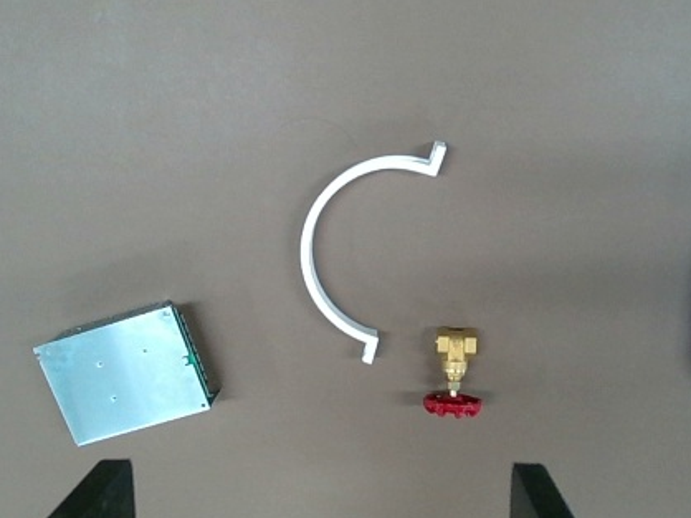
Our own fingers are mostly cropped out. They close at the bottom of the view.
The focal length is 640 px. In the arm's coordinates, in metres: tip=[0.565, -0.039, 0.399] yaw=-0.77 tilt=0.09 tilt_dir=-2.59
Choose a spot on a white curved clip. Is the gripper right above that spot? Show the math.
White curved clip: pixel (428, 166)
Spot straight below the gripper: (360, 246)
Gap right in the image ~ 0.058 m
Gap up in the image ~ 0.069 m
Image right, in the arm's axes = (cos(yaw), sin(yaw)) = (cos(-0.77), sin(-0.77)) = (0.718, -0.696)
Image up, in the arm's axes = (-sin(yaw), cos(yaw)) = (0.696, 0.718)
Move = gap right * image right + gap up * image up = 0.058 * (0.718, -0.696) + 0.069 * (0.696, 0.718) = (0.090, 0.009) m
Target = tip + move = (0.565, -0.039) + (0.090, 0.009) = (0.655, -0.030) m
Distance to move = sqrt(0.090**2 + 0.009**2) = 0.090 m
Lined up (within 0.02 m)? 0.090 >= 0.02, so no
